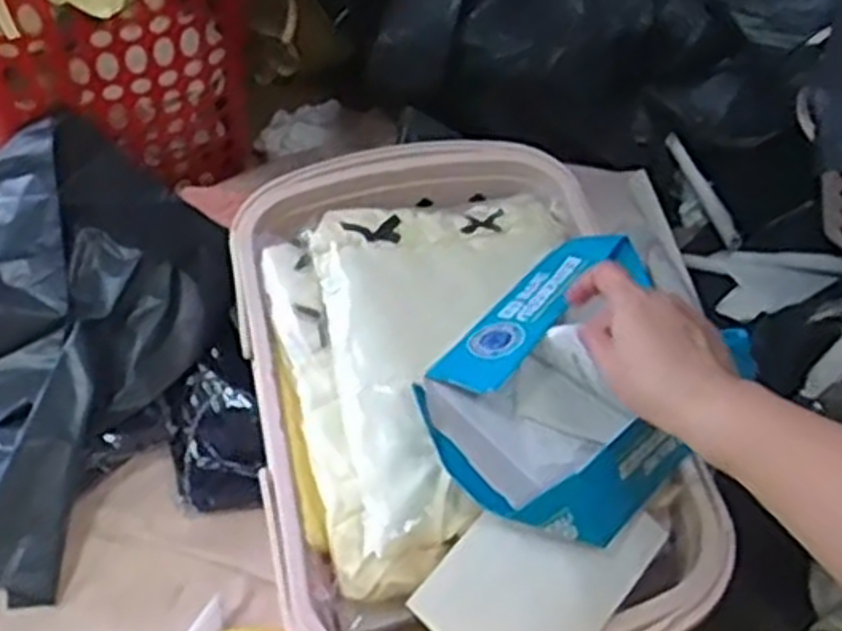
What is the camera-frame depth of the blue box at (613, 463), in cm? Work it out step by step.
Edges: (650, 276), (450, 476)
Actual size parallel to the image plane ~ 19.2 cm
Size in the image = sqrt((650 - 450)**2 + (476 - 276)**2) = 283 px
Focal length ~ 1010 px
Depth = focal length * actual size / size in the image = 1010 * 19.2 / 283 = 68.5 cm
